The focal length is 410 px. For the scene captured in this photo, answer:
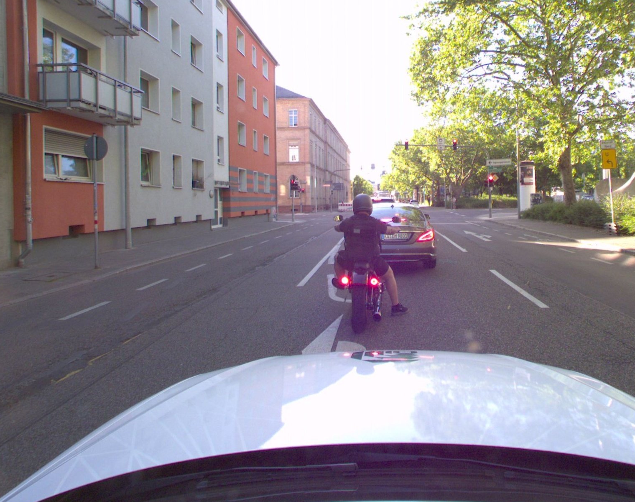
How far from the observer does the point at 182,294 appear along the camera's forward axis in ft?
25.2

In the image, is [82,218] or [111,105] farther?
[82,218]

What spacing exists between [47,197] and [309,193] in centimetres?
3836

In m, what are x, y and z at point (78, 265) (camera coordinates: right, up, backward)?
(-5.78, -0.25, -11.25)

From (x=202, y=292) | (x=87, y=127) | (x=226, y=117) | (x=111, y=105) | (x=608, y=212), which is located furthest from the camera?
(x=226, y=117)

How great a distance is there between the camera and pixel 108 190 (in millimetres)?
13532

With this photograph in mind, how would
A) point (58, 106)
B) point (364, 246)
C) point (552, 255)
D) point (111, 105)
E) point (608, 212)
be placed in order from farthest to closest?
point (608, 212) > point (111, 105) > point (58, 106) > point (552, 255) > point (364, 246)

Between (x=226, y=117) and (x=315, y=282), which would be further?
(x=226, y=117)

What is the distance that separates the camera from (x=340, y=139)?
7748cm

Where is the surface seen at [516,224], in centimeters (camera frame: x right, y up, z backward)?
(1097, 140, -2076)

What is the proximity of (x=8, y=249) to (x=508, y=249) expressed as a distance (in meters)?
12.6

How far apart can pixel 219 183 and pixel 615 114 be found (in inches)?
771

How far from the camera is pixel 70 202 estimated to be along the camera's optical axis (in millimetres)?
12079

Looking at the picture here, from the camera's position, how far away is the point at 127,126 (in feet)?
45.6

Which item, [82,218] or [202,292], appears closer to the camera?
[202,292]

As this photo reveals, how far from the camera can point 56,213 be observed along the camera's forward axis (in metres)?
11.6

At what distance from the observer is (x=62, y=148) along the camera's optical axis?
12.1 metres

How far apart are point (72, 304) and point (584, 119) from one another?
21794 mm

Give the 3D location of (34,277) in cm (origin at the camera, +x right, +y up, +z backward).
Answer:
(-585, -47, -979)

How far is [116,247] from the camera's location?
47.2ft

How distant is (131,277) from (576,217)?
57.1 ft

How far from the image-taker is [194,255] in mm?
13158

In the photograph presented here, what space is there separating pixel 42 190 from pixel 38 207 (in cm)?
43
